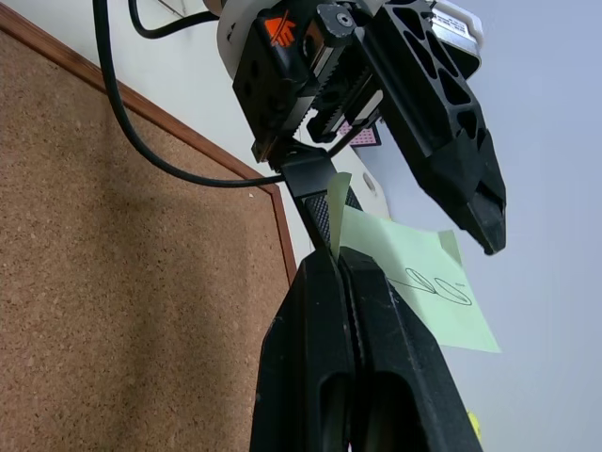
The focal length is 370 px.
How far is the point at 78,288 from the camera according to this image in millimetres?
166

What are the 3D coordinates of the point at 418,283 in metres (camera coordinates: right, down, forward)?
(0.036, 0.017, 0.110)

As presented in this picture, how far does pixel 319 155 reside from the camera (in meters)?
0.18

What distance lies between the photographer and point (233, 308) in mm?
253

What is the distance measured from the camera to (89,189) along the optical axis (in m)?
0.19

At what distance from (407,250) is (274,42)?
8.8cm

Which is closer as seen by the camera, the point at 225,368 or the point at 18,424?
the point at 18,424

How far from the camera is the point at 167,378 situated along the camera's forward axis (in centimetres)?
18.6

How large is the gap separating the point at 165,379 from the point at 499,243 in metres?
0.16

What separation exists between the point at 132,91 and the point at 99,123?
49mm

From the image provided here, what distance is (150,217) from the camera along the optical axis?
0.22m

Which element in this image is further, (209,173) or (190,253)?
(209,173)

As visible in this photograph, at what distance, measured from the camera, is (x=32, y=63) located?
0.20 m

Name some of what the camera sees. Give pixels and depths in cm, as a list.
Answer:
- green note [423, 287]: 11.1 cm

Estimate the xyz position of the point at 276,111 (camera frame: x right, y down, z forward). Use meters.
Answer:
(-0.009, -0.046, 0.147)

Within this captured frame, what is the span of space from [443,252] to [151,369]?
0.15 m

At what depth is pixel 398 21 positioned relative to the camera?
0.11 m

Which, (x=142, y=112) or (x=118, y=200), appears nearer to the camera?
(x=118, y=200)
